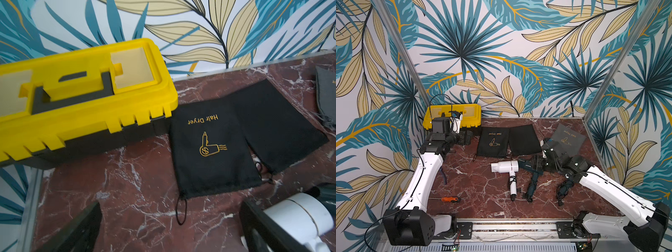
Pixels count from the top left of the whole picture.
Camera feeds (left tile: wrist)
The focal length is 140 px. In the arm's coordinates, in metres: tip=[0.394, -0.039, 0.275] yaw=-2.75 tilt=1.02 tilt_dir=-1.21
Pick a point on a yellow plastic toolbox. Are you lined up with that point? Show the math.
Yellow plastic toolbox: pixel (78, 54)
Going straight down, the gripper lands at: (166, 215)
Error right in the picture ≈ -0.180 m
Error up in the picture ≈ 0.255 m
Picture right, in the arm's axes = (cos(yaw), sin(yaw)) = (cos(-2.75), sin(-2.75)) = (-0.924, -0.382)
Picture up, in the arm's axes = (-sin(yaw), cos(yaw)) = (0.382, -0.924)
Move = error right × picture right + error up × picture up = -0.180 × (-0.924, -0.382) + 0.255 × (0.382, -0.924) = (0.264, -0.167) m
Target = tip + move = (0.394, -0.039) + (0.264, -0.167) = (0.658, -0.206) m
Distance to move = √(0.264² + (-0.167)²) = 0.312 m
Lined up (within 0.02 m)? 0.312 ≥ 0.02, so no
